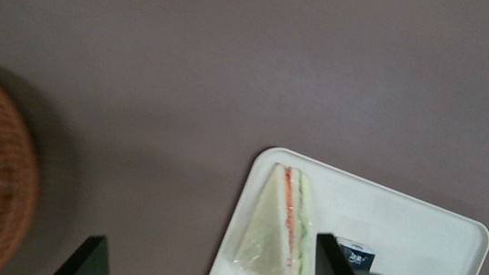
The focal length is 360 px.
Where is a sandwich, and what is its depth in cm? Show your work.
Pixel: (275, 249)
Edges: (252, 213), (311, 236)
Size in the image = √((311 - 252)² + (236 - 213)²) = 63 px
Physical size ≈ 8.8 cm
Distance from the camera = focal length · physical size / size in the image = 360 · 8.8 / 63 = 50.3 cm
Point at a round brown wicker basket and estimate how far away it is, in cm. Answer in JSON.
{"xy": [2, 158], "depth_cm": 39.7}
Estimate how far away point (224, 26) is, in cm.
44.1
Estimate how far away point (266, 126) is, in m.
0.46
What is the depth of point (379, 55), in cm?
47.6
